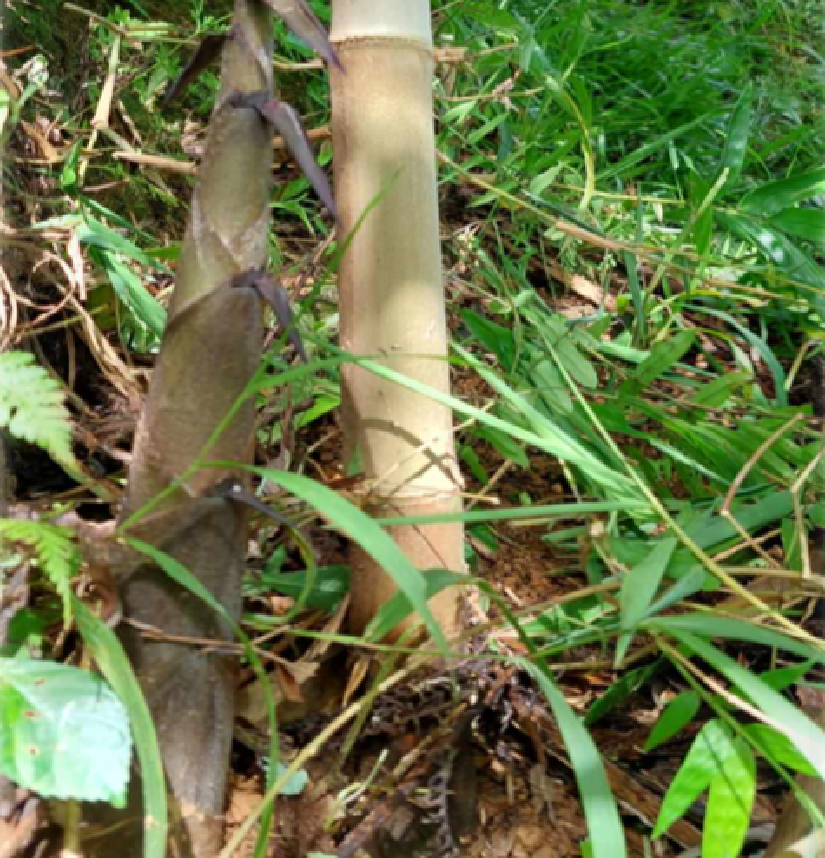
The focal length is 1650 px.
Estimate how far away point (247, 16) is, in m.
1.06
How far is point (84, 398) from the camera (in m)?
1.49
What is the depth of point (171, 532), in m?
1.06
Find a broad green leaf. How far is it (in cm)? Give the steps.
Position in the image: (695, 773)
Endpoints: (655, 838), (725, 725)
Span in the image = sqrt((725 - 655)^2 + (838 - 725)^2) = 133 px
Actual span ≈ 9.1 cm
Distance from the camera = focal length * actual span / span in the image = 1650 * 9.1 / 133 = 112.9 cm
